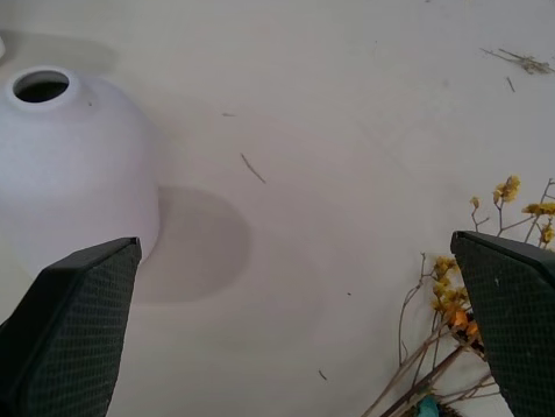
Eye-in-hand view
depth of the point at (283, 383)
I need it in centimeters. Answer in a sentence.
The point at (283, 383) sits 21.8 centimeters from the camera.
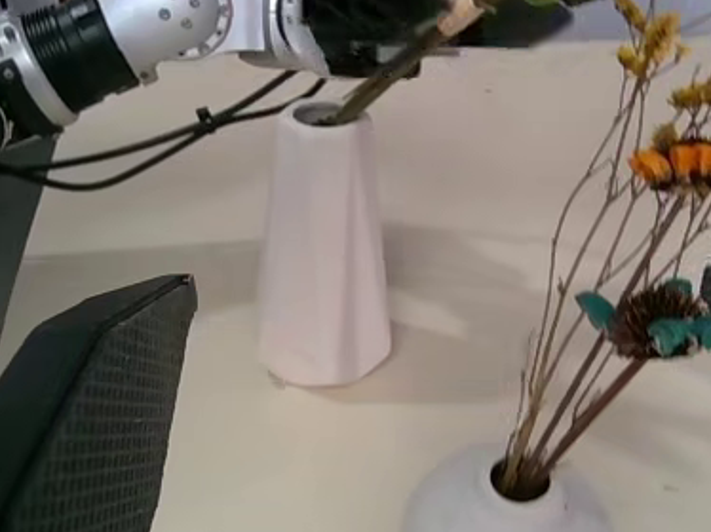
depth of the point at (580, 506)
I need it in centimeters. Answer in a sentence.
The point at (580, 506) sits 24.0 centimeters from the camera.
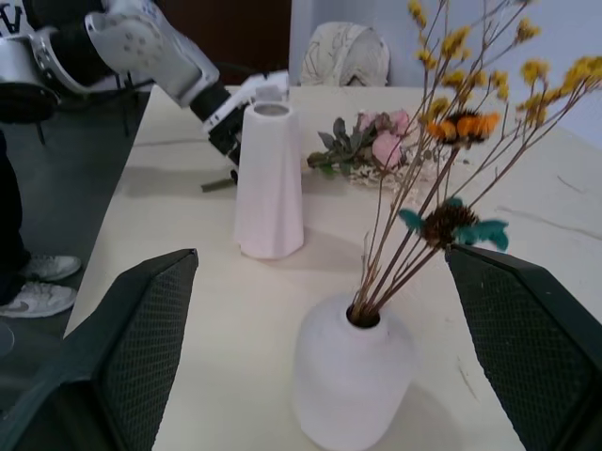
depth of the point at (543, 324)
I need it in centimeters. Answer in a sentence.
The point at (543, 324) sits 6.6 centimeters from the camera.
